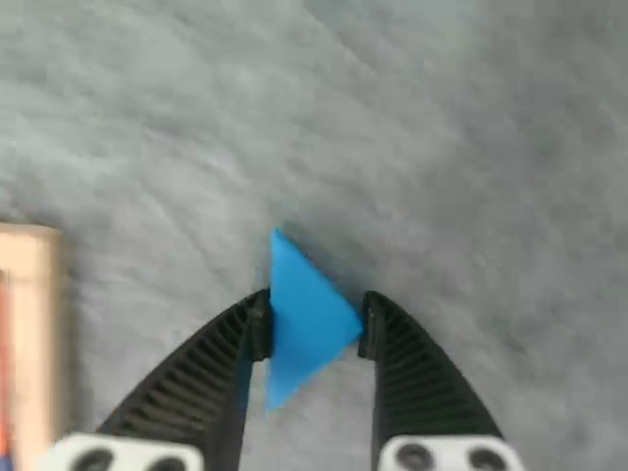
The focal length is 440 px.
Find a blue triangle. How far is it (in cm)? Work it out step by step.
Position in the image: (315, 321)
Opposite edges: (273, 319), (360, 322)
Apparent size = sqrt((360 - 273)^2 + (322 - 319)^2) = 87 px
True size: about 2.3 cm
Distance = focal length * true size / apparent size = 440 * 2.3 / 87 = 11.6 cm
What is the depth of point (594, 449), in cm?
14.4
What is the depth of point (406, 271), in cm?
12.8
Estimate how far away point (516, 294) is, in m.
0.131
